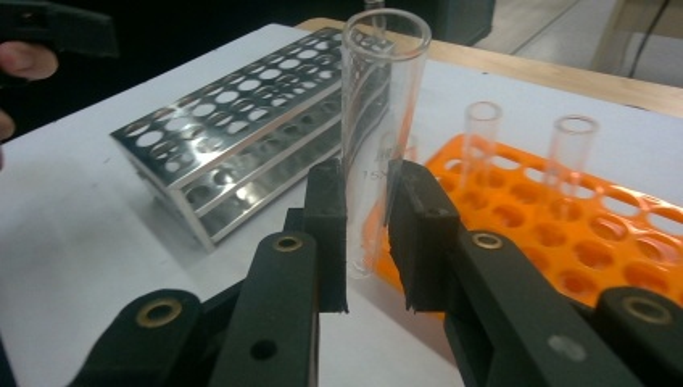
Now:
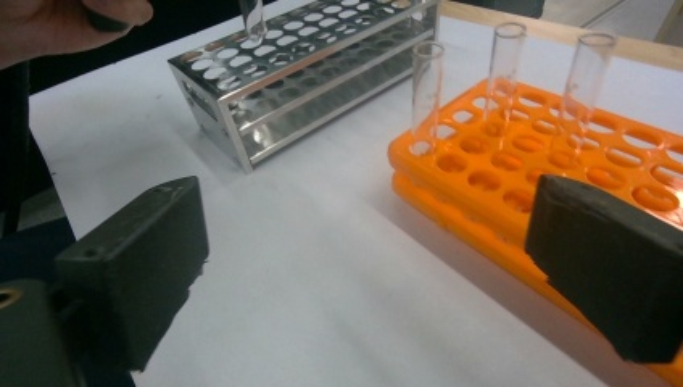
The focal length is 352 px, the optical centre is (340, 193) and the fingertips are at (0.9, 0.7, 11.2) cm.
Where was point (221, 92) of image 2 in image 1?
[171, 177]
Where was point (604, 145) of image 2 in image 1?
[587, 213]
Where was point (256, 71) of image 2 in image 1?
[211, 145]
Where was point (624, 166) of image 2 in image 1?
[609, 239]
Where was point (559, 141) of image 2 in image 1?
[542, 211]
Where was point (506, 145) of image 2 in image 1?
[487, 220]
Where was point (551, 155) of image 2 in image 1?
[536, 229]
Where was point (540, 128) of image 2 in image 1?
[520, 195]
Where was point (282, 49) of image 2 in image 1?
[238, 115]
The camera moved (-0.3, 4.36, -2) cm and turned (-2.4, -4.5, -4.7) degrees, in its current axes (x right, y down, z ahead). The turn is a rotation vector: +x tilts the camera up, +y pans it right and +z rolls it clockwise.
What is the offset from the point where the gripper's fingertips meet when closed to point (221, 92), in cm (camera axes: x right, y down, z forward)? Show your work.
Match in image 1: (171, 177)
Lens distortion: small
Without the rotation = (171, 177) rotated by (2.4, 4.5, 4.7) degrees = (206, 151)
Shift in y = 151 - 92 = 59 px
Pixels from centre = 151 - 193 = -42 px
Depth = (focal length · move down - pixels from centre · move ahead) / shift = (352 · 4.36 - (-42) · (-2)) / 59 = (1534.72 - 84) / 59 = 1450.72 / 59 = 24.6 cm
Right of the camera = (x - centre x) · depth / focal length = (221 - 340) · 24.6 / 352 = -8.3 cm
Down from the camera = (y - centre y) · depth / focal length = (92 - 193) · 24.6 / 352 = -7.1 cm
Offset = (right, down, depth) - fingertips = (-8.3, -7.1, 24.6) - (0.9, 0.7, 11.2) = (-9.2, -7.8, 13.4) cm
Between the fingers? no
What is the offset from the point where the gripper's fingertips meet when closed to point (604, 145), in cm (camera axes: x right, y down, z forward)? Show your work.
Match in image 1: (587, 213)
Lens distortion: small
Without the rotation = (587, 213) rotated by (2.4, 4.5, 4.7) degrees = (628, 222)
Shift in y = 222 - 145 = 77 px
Pixels from centre = 222 - 193 = 29 px
Depth = (focal length · move down - pixels from centre · move ahead) / shift = (352 · 4.36 - 29 · (-2)) / 77 = (1534.72 - (-58)) / 77 = 1592.72 / 77 = 20.7 cm
Right of the camera ≈ 15.8 cm
Down from the camera ≈ -2.8 cm
Offset = (right, down, depth) - fingertips = (15.8, -2.8, 20.7) - (0.9, 0.7, 11.2) = (14.9, -3.5, 9.5) cm
Between the fingers? no
